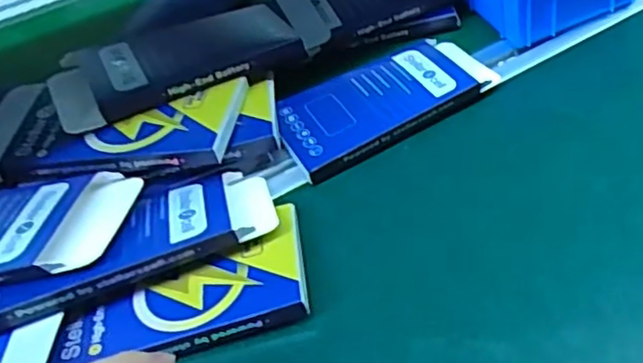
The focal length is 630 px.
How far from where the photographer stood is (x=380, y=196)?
406 millimetres

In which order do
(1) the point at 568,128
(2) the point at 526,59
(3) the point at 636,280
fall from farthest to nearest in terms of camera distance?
(2) the point at 526,59, (1) the point at 568,128, (3) the point at 636,280

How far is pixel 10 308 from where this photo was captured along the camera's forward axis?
36.0 cm

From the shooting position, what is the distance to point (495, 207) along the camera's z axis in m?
0.376

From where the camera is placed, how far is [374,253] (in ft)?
1.241

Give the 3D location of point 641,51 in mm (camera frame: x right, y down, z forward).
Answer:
(240, -100, 437)

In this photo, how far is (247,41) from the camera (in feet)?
1.575

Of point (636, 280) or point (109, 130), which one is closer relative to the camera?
point (636, 280)

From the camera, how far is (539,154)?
1.290ft

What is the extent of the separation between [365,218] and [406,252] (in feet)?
0.128

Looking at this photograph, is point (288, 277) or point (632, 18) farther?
point (632, 18)

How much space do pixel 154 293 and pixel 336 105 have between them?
16.9cm

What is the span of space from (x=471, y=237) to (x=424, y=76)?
0.440 ft

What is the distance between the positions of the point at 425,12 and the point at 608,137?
0.620 ft

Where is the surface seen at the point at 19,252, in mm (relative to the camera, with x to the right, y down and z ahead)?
(-148, 37, 371)

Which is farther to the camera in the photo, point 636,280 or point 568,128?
point 568,128

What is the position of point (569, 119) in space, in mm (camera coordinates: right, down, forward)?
(169, -43, 408)

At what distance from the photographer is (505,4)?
454mm

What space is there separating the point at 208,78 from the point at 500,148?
0.645 feet

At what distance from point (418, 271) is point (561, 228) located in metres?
0.088

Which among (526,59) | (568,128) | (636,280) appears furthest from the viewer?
(526,59)

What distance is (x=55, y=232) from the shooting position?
0.377 meters

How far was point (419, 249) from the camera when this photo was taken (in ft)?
1.216
